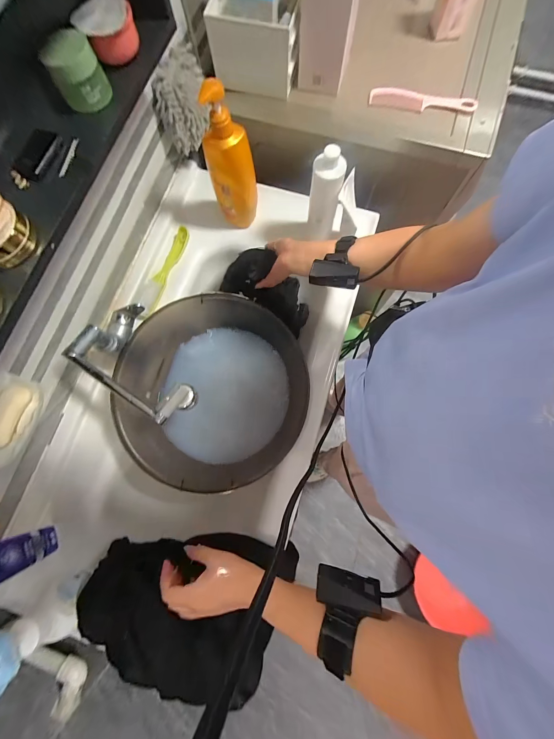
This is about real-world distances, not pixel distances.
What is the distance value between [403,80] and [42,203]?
849 millimetres

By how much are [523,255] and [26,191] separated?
0.55 metres

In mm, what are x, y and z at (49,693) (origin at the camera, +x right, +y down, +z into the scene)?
(-444, 633, 536)

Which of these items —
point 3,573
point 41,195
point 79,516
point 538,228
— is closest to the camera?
point 538,228

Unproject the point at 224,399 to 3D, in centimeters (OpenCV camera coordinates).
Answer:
(-11.2, 6.4, 58.9)

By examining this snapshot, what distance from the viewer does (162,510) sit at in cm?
58.1

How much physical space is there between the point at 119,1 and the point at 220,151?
18.9 cm

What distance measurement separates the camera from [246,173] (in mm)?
543

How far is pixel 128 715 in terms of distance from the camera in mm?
543

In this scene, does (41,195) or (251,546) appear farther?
(251,546)

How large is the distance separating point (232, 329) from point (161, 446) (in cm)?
30.1

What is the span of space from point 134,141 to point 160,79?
0.392 ft

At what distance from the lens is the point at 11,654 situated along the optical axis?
35.0 cm

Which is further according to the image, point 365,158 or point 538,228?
point 365,158

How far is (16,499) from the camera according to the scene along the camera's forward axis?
521 millimetres

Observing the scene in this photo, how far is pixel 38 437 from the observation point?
1.716ft

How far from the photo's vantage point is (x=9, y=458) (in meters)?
0.40

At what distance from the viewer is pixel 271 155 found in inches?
26.53

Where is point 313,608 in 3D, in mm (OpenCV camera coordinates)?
(40, 266, 306)

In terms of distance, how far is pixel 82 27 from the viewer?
35.3cm

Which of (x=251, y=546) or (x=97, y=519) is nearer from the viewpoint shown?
(x=251, y=546)

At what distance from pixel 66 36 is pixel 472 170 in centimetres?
70.4

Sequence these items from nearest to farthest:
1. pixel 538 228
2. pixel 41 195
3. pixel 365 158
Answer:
1. pixel 538 228
2. pixel 41 195
3. pixel 365 158
